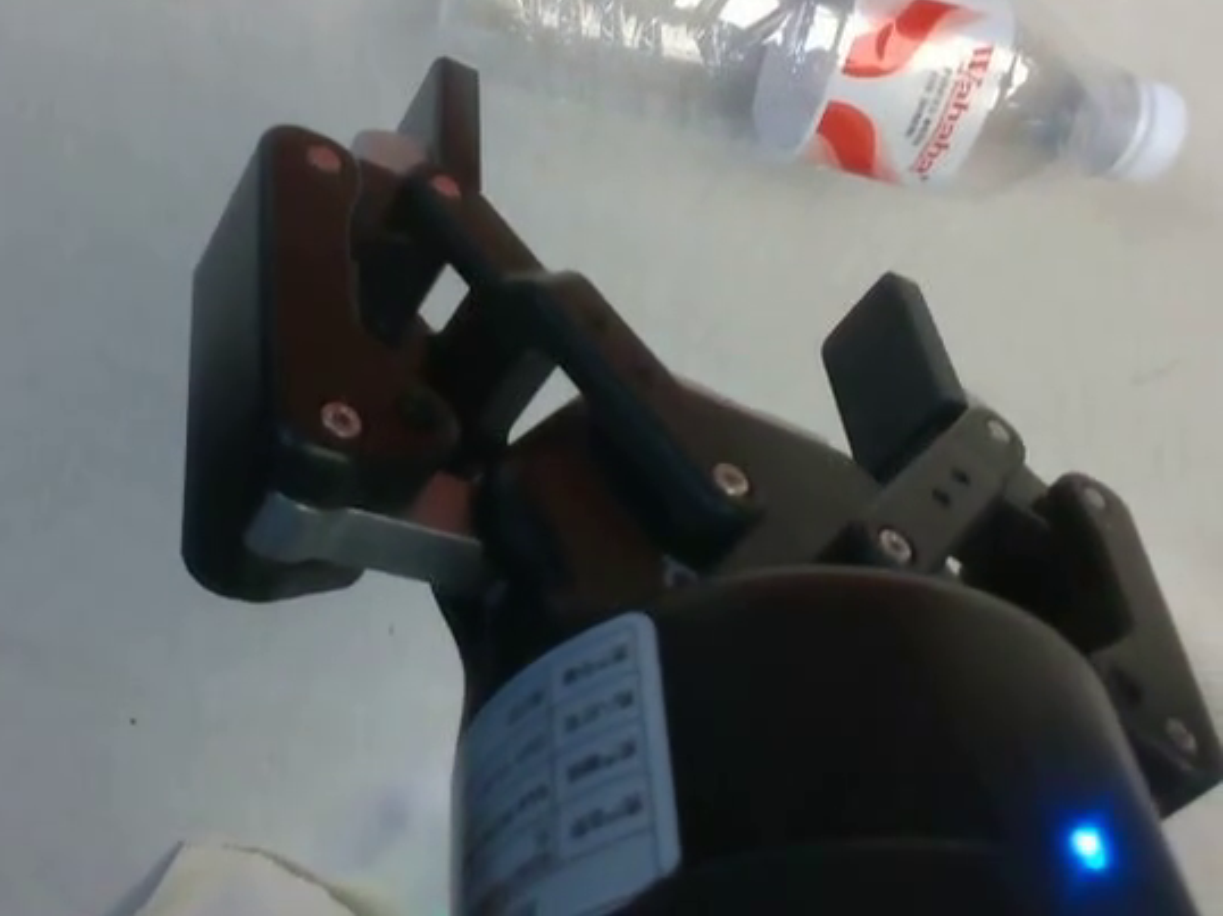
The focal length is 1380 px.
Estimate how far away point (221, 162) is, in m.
0.469
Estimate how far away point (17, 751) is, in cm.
64.3
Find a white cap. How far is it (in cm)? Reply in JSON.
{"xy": [1160, 135], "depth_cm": 42.2}
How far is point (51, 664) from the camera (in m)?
0.610
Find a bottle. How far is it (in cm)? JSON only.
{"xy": [826, 48], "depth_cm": 38.8}
